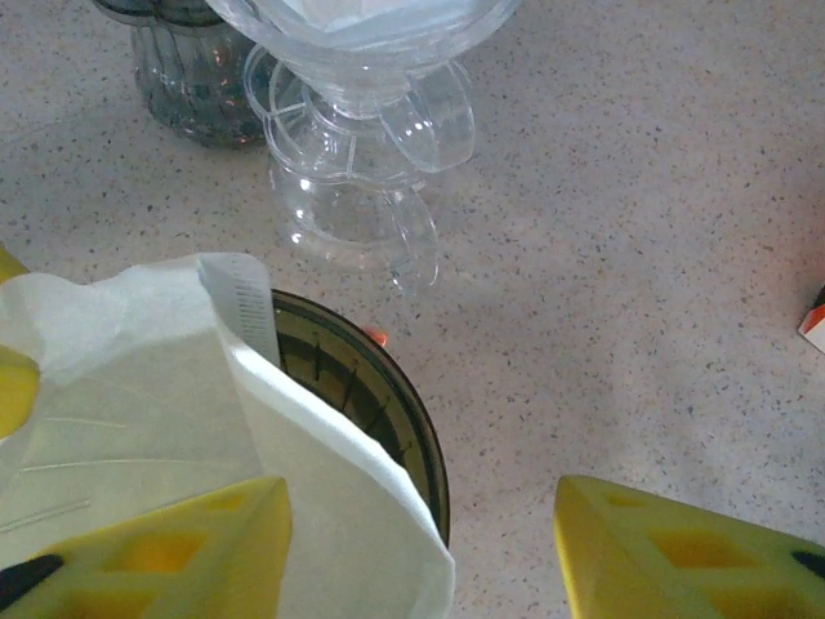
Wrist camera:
- what correction lines the end effector up with the coffee filter @ (142,373)? horizontal and vertical
A: left: 6.7 cm, up: 0.6 cm B: right: 6.7 cm, up: 0.6 cm
- A
- How far should the end effector advance along its axis to be level with the coffee filter @ (142,373)?
A: 7.1 cm B: 3.4 cm
- B
